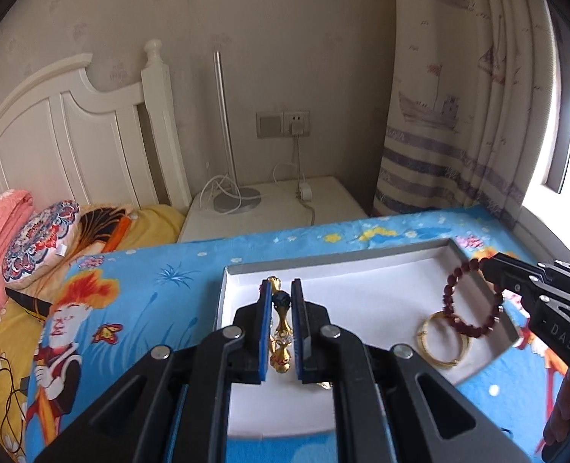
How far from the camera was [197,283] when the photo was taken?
0.25 meters

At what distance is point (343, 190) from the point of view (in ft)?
2.42

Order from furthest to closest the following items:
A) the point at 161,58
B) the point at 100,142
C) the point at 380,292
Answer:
the point at 100,142
the point at 161,58
the point at 380,292

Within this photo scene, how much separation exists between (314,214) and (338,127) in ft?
1.15

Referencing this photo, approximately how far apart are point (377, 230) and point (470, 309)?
6.94 inches

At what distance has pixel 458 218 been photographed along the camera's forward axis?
1.132 ft

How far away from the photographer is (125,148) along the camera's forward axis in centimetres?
60.9

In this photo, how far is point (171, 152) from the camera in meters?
0.63

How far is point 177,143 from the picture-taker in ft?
2.14

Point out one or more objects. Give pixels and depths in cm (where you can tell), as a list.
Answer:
- gold bangle (444,341)
- blue cartoon-print cloth (150,295): 23.3 cm
- gold link bracelet (281,324)
- curtain (453,132): 44.0 cm
- white tray (358,288): 24.1 cm

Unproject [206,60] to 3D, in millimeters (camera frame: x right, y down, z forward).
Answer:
(-238, -525, 545)

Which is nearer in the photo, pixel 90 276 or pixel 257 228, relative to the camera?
pixel 90 276

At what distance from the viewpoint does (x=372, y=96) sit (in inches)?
26.85

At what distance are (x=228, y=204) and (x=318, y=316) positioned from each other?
2.052 ft

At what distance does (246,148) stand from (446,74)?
0.65 metres

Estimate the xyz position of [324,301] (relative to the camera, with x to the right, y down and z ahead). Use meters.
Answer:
(0.040, 0.072, 0.230)

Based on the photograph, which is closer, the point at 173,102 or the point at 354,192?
the point at 173,102

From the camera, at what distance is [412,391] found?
44 mm
